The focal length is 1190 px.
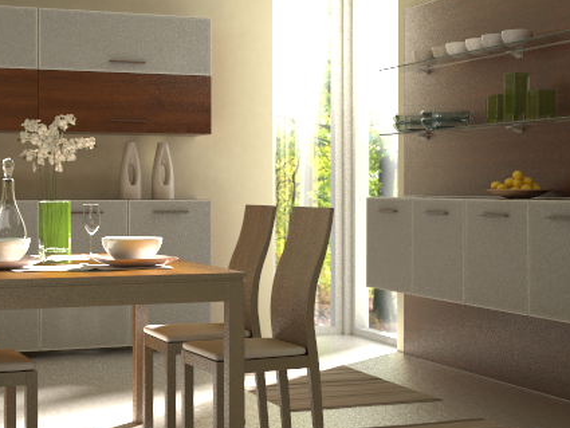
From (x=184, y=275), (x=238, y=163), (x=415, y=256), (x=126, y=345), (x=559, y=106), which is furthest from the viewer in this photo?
(x=238, y=163)

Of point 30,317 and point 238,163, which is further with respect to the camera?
point 238,163

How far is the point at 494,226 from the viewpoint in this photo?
20.0ft

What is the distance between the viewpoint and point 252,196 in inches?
336

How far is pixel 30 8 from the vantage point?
7592 mm

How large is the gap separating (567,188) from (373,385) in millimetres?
1522

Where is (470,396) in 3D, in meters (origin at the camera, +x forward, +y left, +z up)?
(6.23, -0.97, -0.96)

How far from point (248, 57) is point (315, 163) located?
0.95m

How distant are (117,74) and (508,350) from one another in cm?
312

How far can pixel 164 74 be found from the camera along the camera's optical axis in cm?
792

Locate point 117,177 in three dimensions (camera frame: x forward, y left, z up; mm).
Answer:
(8166, 1147, 248)

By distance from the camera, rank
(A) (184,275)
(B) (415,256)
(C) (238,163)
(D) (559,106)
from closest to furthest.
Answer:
(A) (184,275), (D) (559,106), (B) (415,256), (C) (238,163)

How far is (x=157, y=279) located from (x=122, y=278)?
0.42 feet

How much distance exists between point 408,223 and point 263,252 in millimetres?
1965

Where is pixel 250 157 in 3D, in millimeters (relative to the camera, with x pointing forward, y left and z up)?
(8518, 249, 403)

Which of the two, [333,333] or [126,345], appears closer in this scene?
[126,345]

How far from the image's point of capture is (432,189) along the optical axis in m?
7.41

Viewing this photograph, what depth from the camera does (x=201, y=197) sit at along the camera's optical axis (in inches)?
330

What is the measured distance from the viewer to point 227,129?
8453 mm

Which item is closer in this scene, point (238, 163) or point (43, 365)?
point (43, 365)

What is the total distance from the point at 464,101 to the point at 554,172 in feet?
3.36

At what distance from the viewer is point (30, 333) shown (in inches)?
301

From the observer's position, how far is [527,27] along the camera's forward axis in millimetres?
6407
